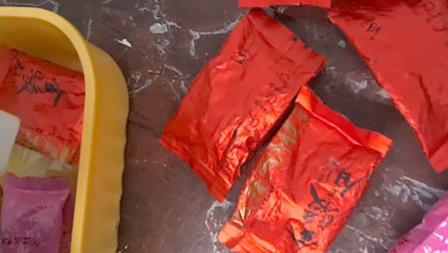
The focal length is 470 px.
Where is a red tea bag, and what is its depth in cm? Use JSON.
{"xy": [305, 186], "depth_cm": 24.6}
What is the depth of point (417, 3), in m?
0.25
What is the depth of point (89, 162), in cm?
24.7
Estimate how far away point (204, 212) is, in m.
0.29
